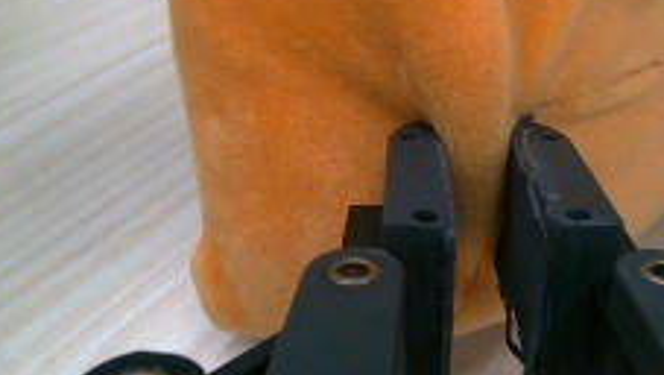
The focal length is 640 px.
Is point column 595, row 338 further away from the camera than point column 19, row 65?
nope
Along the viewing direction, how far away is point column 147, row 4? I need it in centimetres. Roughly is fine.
27 centimeters
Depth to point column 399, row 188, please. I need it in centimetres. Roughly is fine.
8 centimeters
